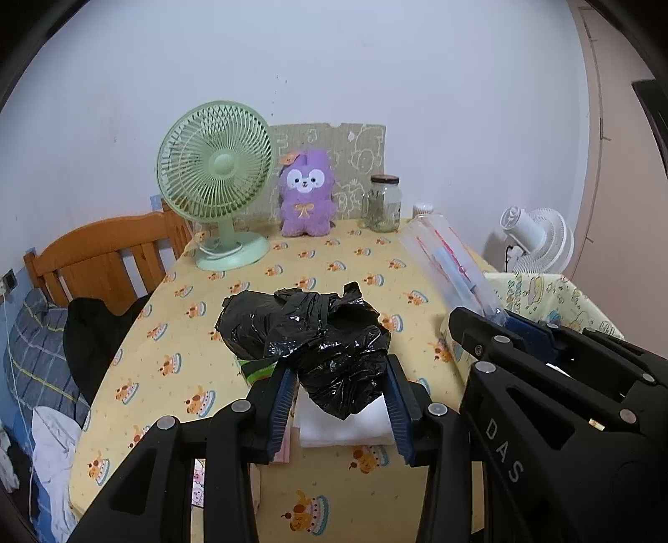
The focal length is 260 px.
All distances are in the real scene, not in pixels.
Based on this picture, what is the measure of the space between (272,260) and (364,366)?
44.3cm

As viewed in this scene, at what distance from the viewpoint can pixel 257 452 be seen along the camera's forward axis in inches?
2.51

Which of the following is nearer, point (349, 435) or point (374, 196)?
point (349, 435)

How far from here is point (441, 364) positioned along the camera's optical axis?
28.2 cm

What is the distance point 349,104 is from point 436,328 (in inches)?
23.18

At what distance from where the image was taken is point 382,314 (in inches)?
14.33

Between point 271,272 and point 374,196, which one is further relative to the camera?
point 374,196

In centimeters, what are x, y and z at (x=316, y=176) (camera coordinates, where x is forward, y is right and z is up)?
(57.1, -4.9, 27.8)

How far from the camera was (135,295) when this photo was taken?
70.7 cm

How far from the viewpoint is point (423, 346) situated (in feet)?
1.010

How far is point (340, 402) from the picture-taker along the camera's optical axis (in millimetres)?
108

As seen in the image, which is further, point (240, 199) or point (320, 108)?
point (320, 108)

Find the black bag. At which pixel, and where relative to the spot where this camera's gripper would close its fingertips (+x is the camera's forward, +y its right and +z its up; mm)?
(309, 338), offset (-30, -11, 16)

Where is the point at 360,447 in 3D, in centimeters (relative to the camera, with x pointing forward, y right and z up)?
(20.3, 2.1, -14.0)

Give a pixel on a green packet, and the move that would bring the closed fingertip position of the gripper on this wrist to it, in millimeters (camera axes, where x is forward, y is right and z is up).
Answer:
(257, 370), offset (118, -82, -46)

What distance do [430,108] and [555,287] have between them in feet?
1.959

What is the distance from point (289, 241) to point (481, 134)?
0.695 metres

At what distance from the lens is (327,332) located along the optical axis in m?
0.107

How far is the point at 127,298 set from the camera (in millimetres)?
693
